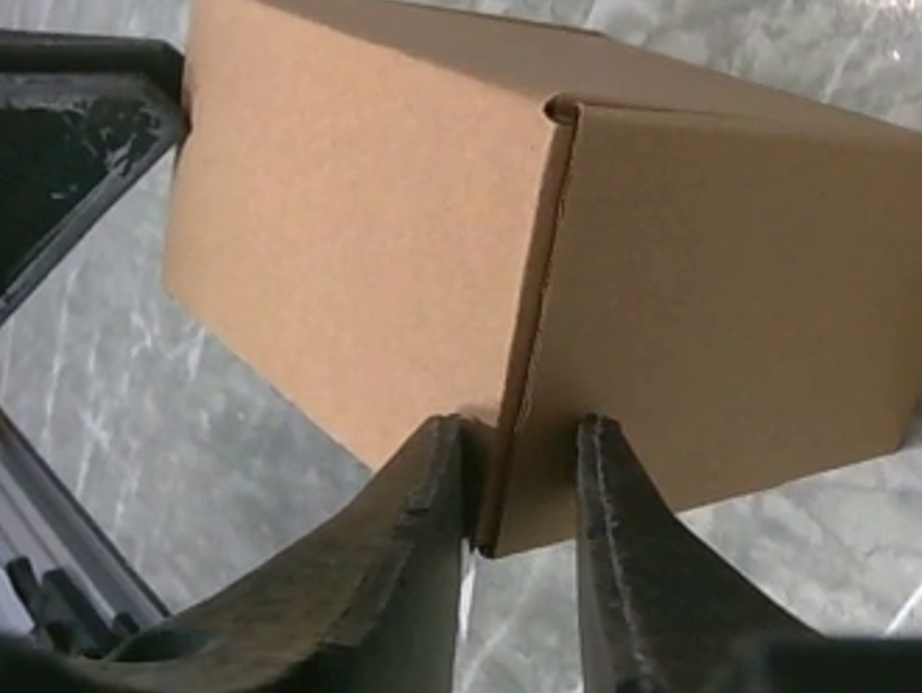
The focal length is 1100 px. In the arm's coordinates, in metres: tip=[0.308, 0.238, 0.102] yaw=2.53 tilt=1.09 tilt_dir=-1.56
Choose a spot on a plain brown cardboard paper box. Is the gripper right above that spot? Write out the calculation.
Plain brown cardboard paper box: at (523, 227)
Going straight down, the gripper lands at: (865, 386)
Offset right in the picture ≈ 0.012 m (measured in the arm's xy plane; from this camera angle, the point appears left of the landing spot)
Offset up in the picture ≈ 0.029 m
Picture right, in the arm's axes = (cos(yaw), sin(yaw)) = (cos(2.53), sin(2.53)) = (-0.819, 0.574)
Picture up, in the arm's axes = (-sin(yaw), cos(yaw)) = (-0.574, -0.819)
Move = offset right × picture right + offset up × picture up = 0.012 × (-0.819, 0.574) + 0.029 × (-0.574, -0.819) = (-0.026, -0.017) m
New position = tip + move = (0.308, 0.238) + (-0.026, -0.017) = (0.282, 0.221) m
Length of the move = √((-0.026)² + (-0.017)²) = 0.031 m
Lined up (within 0.02 m)? 0.031 ≥ 0.02, so no
